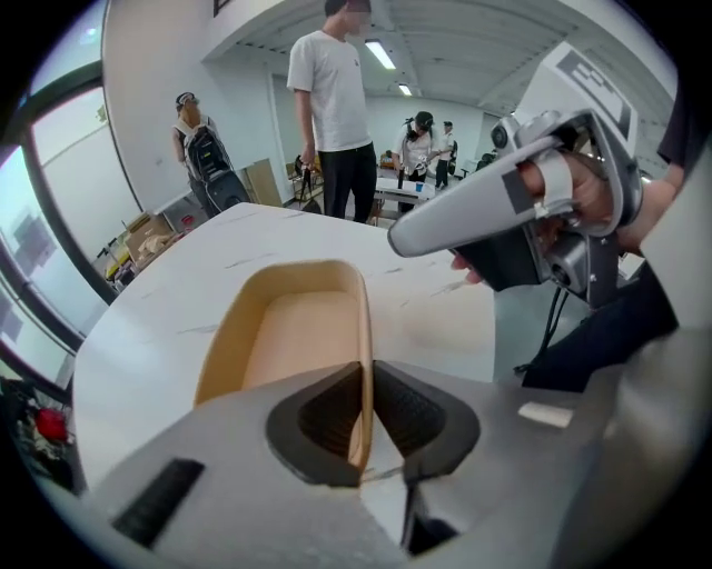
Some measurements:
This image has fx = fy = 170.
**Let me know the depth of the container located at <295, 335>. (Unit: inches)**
6 inches

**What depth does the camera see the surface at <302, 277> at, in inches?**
7 inches

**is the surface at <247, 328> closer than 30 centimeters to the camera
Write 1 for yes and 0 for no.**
1

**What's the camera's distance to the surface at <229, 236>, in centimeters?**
32 centimeters

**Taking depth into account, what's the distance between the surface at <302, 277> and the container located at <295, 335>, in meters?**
0.06 meters

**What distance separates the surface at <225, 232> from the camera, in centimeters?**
33 centimeters

